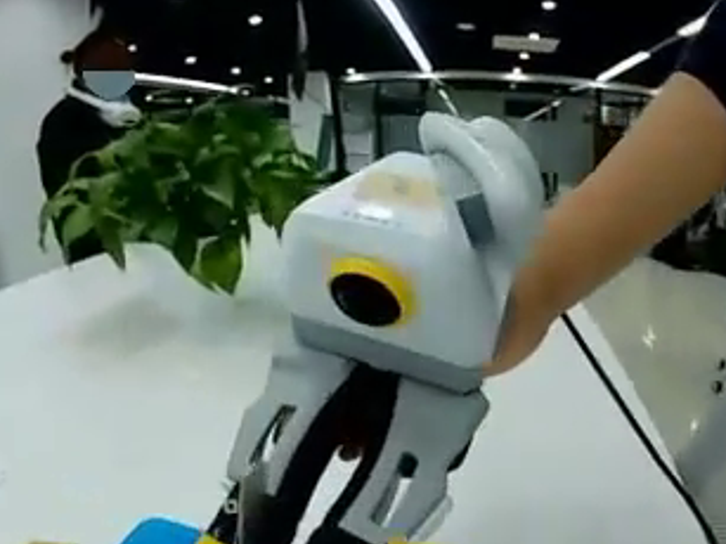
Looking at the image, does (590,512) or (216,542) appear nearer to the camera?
(216,542)

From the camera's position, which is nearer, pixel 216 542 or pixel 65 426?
pixel 216 542

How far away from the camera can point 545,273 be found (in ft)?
0.720

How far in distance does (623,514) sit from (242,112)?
67.1cm

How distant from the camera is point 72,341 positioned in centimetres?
61.5

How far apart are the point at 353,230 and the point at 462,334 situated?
1.76 inches

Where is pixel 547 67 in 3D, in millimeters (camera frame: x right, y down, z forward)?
(2482, -2583, 5726)

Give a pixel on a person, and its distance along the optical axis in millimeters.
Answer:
(93,114), 1340 millimeters

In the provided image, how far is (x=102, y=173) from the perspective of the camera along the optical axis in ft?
2.169

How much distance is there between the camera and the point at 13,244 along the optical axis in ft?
8.126

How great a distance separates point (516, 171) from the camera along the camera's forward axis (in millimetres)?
145

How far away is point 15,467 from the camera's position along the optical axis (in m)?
0.326

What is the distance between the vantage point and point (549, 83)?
567.6cm

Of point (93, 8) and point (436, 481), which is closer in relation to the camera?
point (436, 481)

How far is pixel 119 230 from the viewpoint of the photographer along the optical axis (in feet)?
1.978

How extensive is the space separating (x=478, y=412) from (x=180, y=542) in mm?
177

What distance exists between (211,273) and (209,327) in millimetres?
106

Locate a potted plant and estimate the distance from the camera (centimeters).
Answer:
(183, 195), 59.7 centimeters

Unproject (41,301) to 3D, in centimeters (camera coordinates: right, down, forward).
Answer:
(-61.2, 4.7, 81.6)
